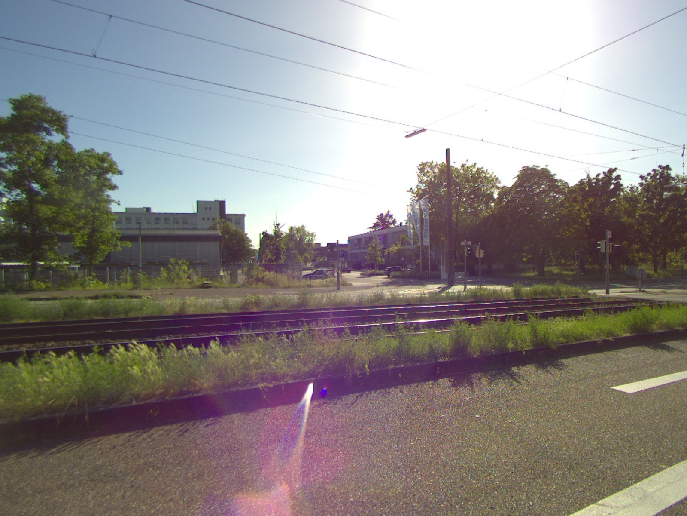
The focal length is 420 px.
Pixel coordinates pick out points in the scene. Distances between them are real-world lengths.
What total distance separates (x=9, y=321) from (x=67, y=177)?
16.0 meters

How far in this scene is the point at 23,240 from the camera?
23.0 metres

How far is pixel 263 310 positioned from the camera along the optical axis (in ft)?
40.4

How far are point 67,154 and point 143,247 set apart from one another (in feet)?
67.2

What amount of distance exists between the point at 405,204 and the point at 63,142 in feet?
143

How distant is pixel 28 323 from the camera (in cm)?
933

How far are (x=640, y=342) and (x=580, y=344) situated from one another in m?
1.48

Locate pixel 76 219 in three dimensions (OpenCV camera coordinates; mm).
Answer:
(-15113, -2079, 25023)

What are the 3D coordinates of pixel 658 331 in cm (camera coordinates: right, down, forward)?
(643, 144, 826)

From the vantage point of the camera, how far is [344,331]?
359 inches

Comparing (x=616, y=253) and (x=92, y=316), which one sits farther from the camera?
(x=616, y=253)

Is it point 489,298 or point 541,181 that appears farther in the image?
point 541,181

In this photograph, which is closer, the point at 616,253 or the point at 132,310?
the point at 132,310

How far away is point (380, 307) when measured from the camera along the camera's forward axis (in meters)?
13.5

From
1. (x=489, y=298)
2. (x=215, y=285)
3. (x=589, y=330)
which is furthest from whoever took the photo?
(x=215, y=285)

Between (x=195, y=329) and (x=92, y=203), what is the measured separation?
1935cm

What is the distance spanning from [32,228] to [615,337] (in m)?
27.3

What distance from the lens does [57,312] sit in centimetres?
1049

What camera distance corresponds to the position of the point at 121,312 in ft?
36.3

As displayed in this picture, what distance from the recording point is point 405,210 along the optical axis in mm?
60701

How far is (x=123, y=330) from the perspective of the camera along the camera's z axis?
8804mm

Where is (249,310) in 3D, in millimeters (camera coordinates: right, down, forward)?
(-2661, 1454, 12292)

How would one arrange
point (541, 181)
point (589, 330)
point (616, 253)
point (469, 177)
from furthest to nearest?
1. point (469, 177)
2. point (616, 253)
3. point (541, 181)
4. point (589, 330)
